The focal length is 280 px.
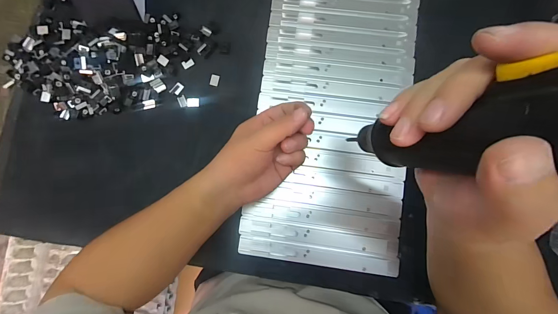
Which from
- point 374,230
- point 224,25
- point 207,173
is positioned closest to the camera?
point 207,173

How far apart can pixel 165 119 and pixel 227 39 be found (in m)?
0.152

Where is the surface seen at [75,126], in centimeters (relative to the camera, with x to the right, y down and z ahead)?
(-30.6, -4.6, 41.5)

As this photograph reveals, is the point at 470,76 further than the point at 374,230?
No

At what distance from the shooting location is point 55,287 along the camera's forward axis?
32.6 centimetres

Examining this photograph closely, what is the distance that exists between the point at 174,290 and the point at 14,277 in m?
0.558

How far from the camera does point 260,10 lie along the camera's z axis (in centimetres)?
42.9

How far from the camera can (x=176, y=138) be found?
41.6 centimetres

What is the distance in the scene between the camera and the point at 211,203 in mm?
322

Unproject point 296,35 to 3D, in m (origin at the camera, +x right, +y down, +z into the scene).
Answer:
(0.026, -0.181, 0.419)

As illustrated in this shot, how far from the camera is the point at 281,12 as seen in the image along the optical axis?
42.6 centimetres

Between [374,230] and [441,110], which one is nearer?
[441,110]

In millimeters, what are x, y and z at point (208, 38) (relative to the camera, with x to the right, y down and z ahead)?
(-107, -179, 422)

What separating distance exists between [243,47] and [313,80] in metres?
0.119

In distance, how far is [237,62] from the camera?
42.3 cm

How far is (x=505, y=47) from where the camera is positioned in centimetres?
11.1

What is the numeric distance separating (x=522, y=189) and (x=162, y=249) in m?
0.337

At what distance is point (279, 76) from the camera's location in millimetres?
417

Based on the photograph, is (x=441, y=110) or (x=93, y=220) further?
(x=93, y=220)

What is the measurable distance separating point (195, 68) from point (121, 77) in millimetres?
105

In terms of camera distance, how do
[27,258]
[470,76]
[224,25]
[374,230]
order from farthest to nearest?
[27,258]
[224,25]
[374,230]
[470,76]

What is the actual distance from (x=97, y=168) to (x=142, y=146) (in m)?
0.073

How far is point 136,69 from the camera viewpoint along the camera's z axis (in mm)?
405
